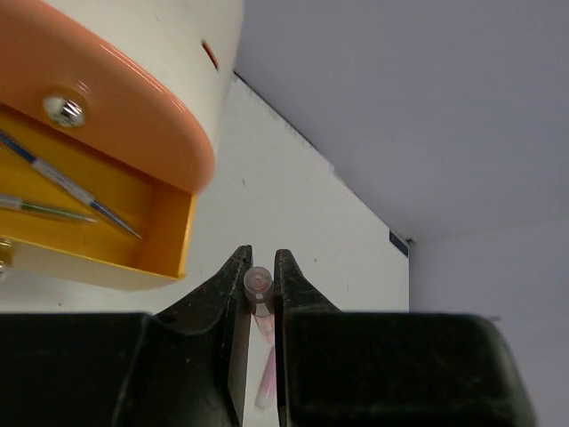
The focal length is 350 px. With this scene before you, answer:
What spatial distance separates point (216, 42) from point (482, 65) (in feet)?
1.565

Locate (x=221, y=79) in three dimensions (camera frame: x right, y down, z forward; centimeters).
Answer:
(-4.0, -9.8, 24.9)

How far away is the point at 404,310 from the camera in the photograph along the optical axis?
87.2cm

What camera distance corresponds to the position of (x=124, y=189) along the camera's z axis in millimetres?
313

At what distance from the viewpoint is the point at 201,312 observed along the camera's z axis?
8.1 cm

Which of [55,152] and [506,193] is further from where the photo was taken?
[506,193]

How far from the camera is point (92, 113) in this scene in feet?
0.646

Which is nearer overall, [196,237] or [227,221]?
[196,237]

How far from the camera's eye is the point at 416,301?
0.946m

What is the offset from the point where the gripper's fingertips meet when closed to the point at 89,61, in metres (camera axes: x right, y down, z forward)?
(-0.086, -0.092, 0.018)

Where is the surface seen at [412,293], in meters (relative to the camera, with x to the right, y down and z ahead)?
(0.372, 0.211, 0.963)

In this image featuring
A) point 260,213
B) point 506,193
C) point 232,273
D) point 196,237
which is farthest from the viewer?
point 506,193

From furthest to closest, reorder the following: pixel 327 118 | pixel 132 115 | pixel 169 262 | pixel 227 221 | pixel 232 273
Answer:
pixel 327 118
pixel 227 221
pixel 169 262
pixel 132 115
pixel 232 273

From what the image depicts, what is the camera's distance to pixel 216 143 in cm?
24.0

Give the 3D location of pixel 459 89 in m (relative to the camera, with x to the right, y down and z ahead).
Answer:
(0.303, -0.213, 0.577)

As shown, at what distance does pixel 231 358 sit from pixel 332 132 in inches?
26.21

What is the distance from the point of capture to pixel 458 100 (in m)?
0.594

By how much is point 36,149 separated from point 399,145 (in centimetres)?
62.9

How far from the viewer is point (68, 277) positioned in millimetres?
260

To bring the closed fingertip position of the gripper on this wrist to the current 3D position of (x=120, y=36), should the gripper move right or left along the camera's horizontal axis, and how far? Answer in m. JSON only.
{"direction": "left", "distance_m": 0.073}

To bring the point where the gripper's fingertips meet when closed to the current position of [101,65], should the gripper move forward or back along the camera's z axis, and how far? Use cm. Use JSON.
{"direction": "forward", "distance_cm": 2.0}

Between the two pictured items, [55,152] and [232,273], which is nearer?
[232,273]

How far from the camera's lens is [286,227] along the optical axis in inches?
24.33

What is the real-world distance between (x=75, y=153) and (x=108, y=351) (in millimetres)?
301

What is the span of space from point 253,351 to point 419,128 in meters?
0.502

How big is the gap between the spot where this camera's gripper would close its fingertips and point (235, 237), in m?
0.381

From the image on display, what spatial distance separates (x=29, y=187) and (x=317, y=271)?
1.595 ft
